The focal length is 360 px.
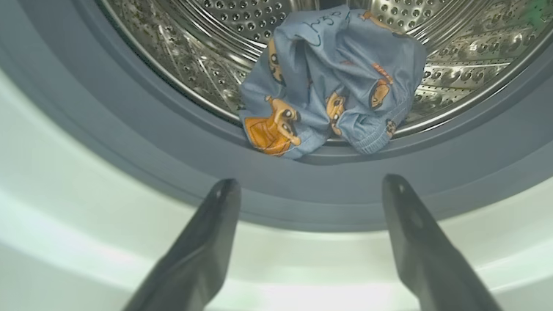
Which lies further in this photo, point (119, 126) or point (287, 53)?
point (287, 53)

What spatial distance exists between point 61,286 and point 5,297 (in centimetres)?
4.7

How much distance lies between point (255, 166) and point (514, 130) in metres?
0.16

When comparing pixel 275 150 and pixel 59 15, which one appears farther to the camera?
pixel 275 150

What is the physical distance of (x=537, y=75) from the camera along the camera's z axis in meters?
0.20

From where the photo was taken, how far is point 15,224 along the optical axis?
0.22 metres

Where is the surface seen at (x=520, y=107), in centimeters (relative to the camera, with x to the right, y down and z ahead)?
(15.0, -2.9, 20.5)

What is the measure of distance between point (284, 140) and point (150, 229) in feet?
0.32

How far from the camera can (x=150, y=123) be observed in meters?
0.20

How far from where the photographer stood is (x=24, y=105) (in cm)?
17.0

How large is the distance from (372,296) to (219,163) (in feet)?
0.51

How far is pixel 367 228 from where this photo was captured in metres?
0.24

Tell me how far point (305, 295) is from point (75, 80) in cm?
20.8

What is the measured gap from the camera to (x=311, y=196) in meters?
0.22

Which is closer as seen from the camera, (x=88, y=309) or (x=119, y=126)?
(x=119, y=126)

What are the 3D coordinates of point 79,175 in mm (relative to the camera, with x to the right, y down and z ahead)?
(-102, 10, 203)

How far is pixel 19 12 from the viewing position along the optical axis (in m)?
0.14

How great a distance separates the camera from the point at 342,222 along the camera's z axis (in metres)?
0.23

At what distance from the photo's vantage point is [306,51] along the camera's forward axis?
9.28 inches

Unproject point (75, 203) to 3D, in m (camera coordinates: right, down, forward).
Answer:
(-0.111, 0.026, 0.217)

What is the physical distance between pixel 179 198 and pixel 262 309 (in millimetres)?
118
